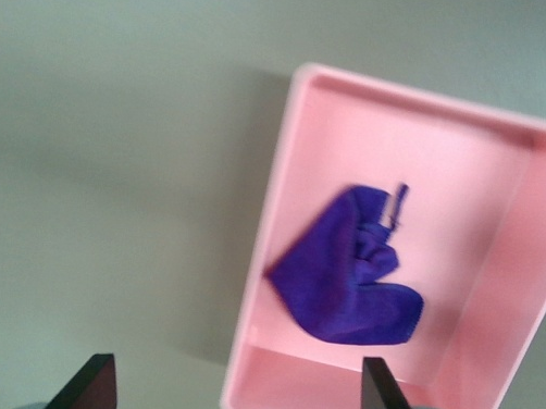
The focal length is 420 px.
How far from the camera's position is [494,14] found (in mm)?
372

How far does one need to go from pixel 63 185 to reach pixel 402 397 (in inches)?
16.73

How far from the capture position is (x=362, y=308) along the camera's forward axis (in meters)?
0.43

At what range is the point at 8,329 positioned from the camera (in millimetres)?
506

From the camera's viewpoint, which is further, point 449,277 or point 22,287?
point 22,287

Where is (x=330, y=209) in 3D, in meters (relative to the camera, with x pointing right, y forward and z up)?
(0.058, 0.427, -0.005)

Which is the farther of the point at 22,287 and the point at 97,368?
the point at 22,287

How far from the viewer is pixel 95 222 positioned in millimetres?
456

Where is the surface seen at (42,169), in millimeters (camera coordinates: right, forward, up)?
(-243, 443, 37)

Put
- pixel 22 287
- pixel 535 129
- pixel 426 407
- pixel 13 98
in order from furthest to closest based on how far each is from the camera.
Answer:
pixel 22 287 → pixel 426 407 → pixel 13 98 → pixel 535 129

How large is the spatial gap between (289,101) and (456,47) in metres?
0.16

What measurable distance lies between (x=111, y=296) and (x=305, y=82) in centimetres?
33.5

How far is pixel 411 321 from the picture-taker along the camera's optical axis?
1.477 ft

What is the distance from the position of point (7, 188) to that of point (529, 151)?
0.54 m

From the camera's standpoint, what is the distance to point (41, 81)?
0.42 m

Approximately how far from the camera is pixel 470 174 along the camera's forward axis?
413 mm

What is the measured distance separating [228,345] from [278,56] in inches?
12.73

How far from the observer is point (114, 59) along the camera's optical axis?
1.330 ft

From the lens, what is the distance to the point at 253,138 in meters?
0.42

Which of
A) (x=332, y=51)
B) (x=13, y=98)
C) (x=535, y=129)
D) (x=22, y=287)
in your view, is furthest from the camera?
(x=22, y=287)

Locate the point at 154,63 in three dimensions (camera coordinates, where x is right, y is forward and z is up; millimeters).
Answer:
(-113, 405, 135)

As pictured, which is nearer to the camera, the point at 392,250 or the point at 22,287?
the point at 392,250

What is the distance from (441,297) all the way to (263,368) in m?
0.21
